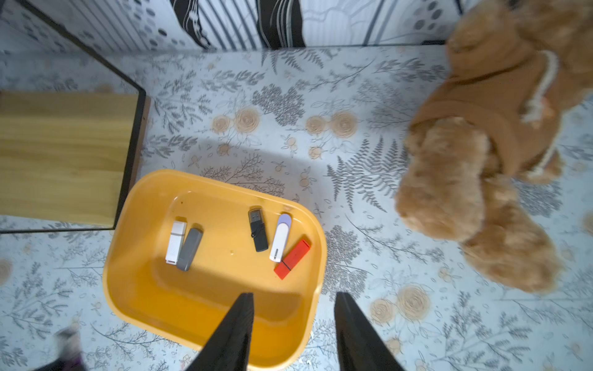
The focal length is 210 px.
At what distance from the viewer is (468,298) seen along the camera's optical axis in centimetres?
25.7

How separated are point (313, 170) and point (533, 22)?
263mm

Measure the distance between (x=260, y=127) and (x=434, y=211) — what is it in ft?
0.807

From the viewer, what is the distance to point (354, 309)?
8.0 cm

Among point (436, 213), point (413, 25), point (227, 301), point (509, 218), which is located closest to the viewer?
point (436, 213)

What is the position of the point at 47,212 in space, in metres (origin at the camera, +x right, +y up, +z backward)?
(-0.386, -0.040, -0.325)

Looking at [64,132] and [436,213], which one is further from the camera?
[64,132]

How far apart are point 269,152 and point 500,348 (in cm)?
36.7

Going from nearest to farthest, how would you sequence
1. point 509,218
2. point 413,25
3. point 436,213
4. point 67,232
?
point 436,213, point 509,218, point 413,25, point 67,232

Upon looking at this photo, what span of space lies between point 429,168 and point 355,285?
6.60 inches

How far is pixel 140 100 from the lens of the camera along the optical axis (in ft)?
1.109

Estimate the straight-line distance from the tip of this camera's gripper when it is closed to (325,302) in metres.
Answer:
0.204

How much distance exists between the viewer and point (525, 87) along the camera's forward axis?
18.3 centimetres

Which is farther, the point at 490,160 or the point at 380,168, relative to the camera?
the point at 380,168

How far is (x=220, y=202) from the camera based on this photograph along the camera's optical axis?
11.97 inches

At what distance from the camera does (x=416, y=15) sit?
29.0cm

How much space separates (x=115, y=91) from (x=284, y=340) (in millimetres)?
449

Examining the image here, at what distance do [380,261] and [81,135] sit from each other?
0.495m

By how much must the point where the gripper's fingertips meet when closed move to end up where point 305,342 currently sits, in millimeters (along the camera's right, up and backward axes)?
(11, -96, -113)

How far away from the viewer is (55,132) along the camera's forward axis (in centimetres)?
34.5

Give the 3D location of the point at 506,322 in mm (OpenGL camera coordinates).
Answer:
(256, -154, -249)

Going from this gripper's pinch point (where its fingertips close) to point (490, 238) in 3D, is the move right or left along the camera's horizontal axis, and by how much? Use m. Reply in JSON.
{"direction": "right", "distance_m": 0.183}

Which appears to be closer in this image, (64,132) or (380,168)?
(380,168)

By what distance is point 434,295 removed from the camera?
0.261m

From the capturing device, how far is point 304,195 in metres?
0.296

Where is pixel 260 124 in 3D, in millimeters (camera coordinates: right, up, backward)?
(-51, 87, -320)

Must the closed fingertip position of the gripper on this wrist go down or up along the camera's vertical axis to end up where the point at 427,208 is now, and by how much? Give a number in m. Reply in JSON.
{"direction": "up", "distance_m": 0.033}
